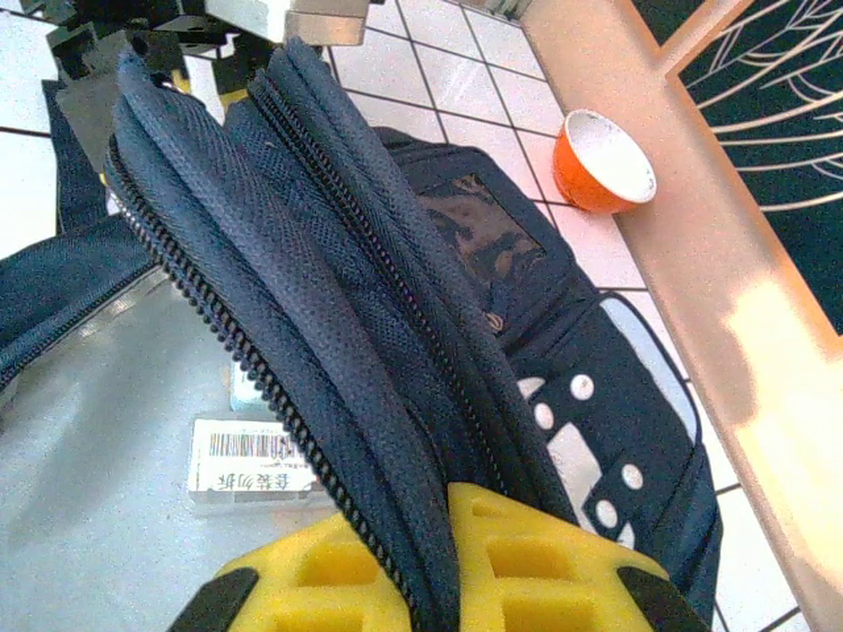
> Is the target, the barcode label seen at (250, 461), left or right of where the fingers are?
left
> How far is the barcode label seen at (250, 461) beyond where the jaws currently end, along the gripper axis (mm)? No need to be exact.
107 millimetres
